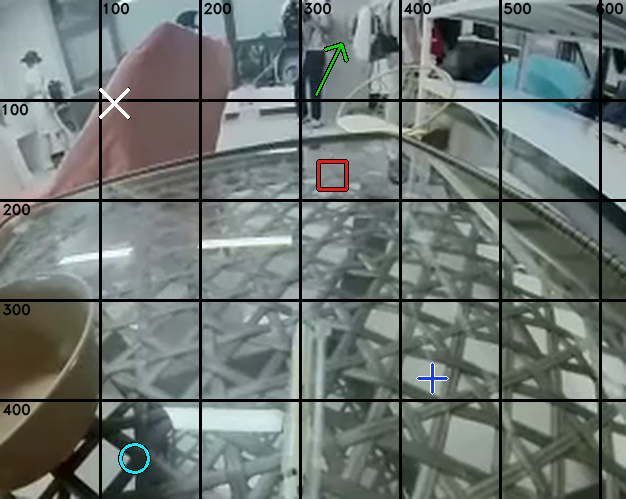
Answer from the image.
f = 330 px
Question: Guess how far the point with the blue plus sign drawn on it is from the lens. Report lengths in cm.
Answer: 14.4 centimetres

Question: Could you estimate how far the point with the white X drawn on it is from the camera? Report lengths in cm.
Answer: 61.2 centimetres

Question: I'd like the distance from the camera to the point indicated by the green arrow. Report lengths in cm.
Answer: 396.8 centimetres

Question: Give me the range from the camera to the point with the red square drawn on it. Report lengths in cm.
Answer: 40.3 centimetres

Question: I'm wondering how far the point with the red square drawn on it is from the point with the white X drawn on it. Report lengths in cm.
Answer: 51.1 centimetres

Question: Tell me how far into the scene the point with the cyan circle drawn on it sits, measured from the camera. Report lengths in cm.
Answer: 11.7 centimetres

